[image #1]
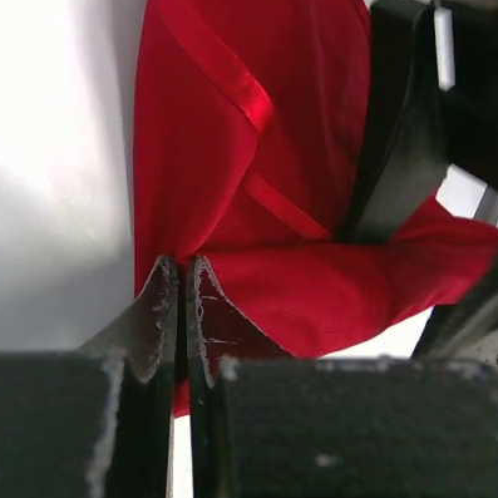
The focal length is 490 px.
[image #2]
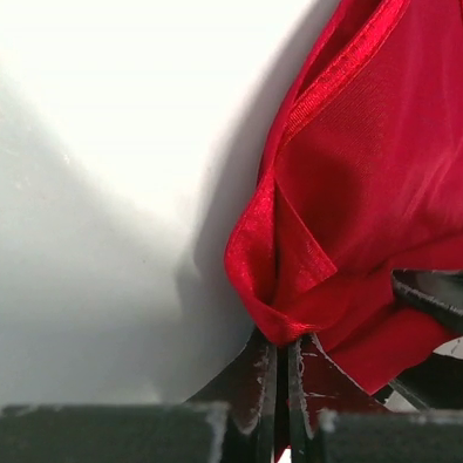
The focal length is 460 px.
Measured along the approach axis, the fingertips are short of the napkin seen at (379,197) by 0.049 m.
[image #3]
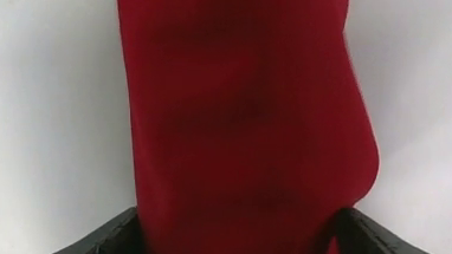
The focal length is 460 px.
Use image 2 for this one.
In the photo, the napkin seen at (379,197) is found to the right of the gripper.
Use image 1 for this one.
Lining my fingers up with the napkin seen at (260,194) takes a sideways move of 0.029 m right.
